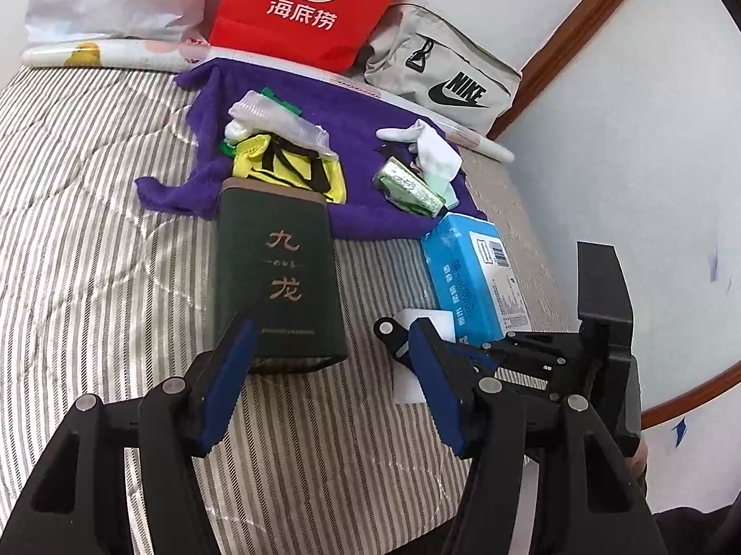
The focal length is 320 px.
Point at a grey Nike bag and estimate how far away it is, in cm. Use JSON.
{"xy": [446, 80], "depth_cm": 46.1}
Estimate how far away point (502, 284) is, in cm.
28.9
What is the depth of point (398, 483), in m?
0.20
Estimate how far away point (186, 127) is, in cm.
28.6
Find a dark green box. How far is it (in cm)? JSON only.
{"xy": [280, 281], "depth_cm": 18.1}
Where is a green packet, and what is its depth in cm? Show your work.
Position in the image: (410, 188)
Endpoints: (380, 168), (435, 217)
Apparent span = sqrt((435 - 380)**2 + (217 - 168)**2) = 74 px
Actual span ~ 7.6 cm
Depth = focal length * actual span / apparent span = 320 * 7.6 / 74 = 32.9 cm
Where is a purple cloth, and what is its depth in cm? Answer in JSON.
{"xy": [379, 214], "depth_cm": 28.9}
